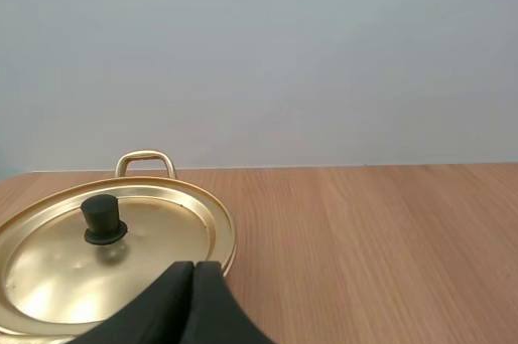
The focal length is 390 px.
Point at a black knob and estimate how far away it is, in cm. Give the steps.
Location: (102, 219)
Edges: (100, 194), (107, 243)
Apparent span = sqrt((107 - 100)^2 + (243 - 194)^2) = 49 px
Actual span ≈ 3.2 cm
Depth = focal length * actual span / apparent span = 390 * 3.2 / 49 = 25.5 cm
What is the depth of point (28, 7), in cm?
41.4
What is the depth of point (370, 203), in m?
0.415
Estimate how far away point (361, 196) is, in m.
0.429
